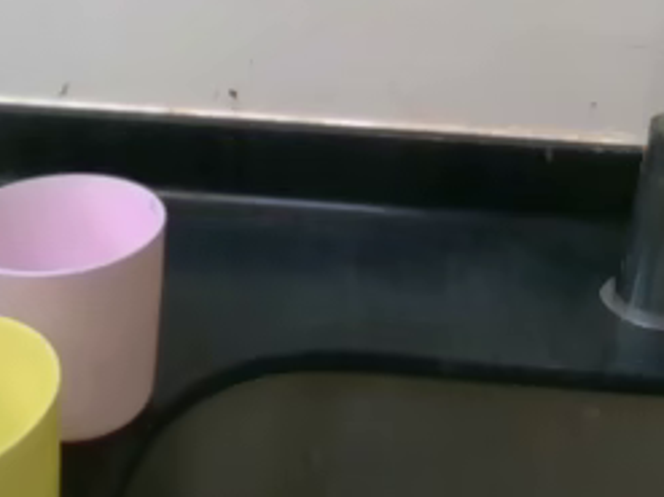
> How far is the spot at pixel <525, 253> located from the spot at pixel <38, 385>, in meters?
0.288 meters.
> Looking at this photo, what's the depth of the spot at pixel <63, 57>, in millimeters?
521 millimeters.
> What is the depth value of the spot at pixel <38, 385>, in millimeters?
258 millimeters.
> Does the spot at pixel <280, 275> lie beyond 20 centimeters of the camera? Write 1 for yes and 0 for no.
1
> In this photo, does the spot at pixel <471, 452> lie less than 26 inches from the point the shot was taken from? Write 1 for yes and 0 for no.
1
